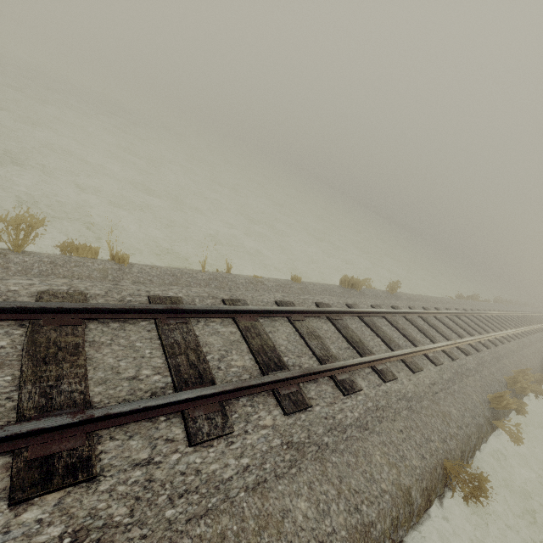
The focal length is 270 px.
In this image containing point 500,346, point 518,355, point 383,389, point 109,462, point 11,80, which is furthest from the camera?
point 11,80

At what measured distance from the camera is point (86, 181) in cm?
976

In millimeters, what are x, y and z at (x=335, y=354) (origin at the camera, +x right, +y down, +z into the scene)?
(1347, 1739, 5707)

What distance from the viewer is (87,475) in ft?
7.62

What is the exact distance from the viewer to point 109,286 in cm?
442

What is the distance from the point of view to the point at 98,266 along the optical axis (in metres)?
4.87

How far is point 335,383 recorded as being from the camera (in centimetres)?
488

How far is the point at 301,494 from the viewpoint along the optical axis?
3191 millimetres

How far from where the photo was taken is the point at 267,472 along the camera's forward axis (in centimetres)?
319

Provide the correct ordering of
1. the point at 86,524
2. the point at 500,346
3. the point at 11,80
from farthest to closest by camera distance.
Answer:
the point at 11,80
the point at 500,346
the point at 86,524

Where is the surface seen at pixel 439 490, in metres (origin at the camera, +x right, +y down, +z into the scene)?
(2.97, 3.87, 4.79)

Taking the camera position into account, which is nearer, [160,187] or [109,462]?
[109,462]

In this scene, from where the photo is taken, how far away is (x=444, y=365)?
7777 millimetres

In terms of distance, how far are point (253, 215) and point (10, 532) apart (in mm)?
15780

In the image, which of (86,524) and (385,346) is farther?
(385,346)

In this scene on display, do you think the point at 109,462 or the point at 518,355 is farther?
the point at 518,355

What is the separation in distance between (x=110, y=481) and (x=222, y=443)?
113 centimetres

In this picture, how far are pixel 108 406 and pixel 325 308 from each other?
16.6 ft

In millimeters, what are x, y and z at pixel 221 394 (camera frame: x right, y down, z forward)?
(-646, 1607, 3535)

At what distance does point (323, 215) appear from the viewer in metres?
29.7
